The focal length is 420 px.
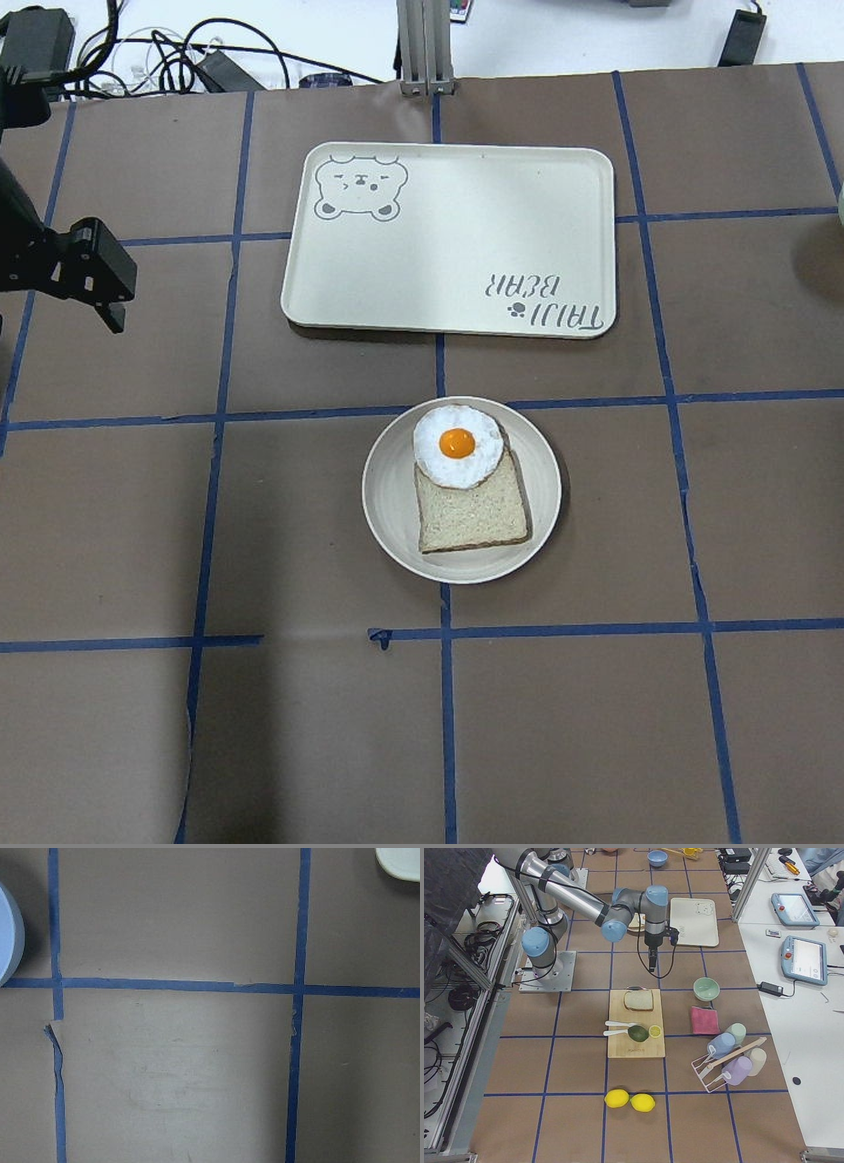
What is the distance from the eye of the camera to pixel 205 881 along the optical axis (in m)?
0.417

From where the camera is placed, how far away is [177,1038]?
1.423 ft

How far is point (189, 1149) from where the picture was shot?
1.455ft

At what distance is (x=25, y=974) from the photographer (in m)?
0.444

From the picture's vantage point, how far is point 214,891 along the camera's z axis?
1.367 feet

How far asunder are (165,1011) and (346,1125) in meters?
0.221

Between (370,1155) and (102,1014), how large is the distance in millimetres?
314

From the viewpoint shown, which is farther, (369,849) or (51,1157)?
(51,1157)

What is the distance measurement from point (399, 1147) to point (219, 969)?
26.3cm

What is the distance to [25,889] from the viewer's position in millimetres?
436

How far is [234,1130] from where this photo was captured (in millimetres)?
437

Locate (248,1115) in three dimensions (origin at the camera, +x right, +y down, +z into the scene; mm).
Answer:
(39, 115, 434)

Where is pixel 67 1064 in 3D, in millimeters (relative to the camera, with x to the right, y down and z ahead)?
(-147, 61, 448)

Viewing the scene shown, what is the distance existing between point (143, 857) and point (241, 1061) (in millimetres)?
221

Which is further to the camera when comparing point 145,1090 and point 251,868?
point 145,1090

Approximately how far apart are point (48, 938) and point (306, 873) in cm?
26.1

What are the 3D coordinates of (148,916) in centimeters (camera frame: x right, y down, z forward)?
(-6.0, -8.7, 42.6)

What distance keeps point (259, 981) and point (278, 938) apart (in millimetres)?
46

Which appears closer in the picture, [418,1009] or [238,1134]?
[418,1009]

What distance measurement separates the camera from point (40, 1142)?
459mm

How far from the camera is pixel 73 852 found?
0.427 meters
